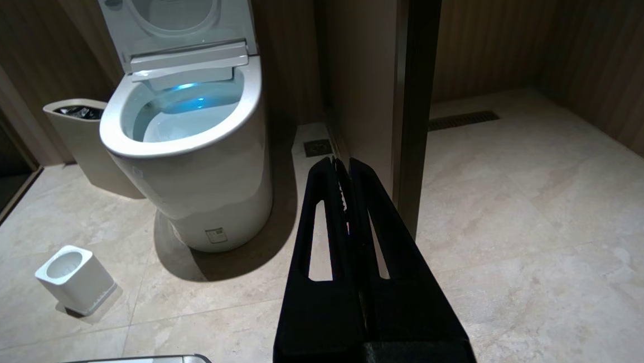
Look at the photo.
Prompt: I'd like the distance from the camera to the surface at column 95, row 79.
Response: It's 125.6 cm away.

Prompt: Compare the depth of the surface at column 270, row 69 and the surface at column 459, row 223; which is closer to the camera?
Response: The surface at column 459, row 223 is closest.

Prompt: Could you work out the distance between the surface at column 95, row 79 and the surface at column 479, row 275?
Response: That's roughly 137.0 cm.

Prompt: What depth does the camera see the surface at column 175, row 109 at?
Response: Roughly 105.0 cm.

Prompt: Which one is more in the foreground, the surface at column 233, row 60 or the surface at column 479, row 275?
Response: Pretty sure it's the surface at column 479, row 275.

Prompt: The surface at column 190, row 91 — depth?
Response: Approximately 102.9 cm.

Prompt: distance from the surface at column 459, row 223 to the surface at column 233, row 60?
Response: Close to 76.3 cm.

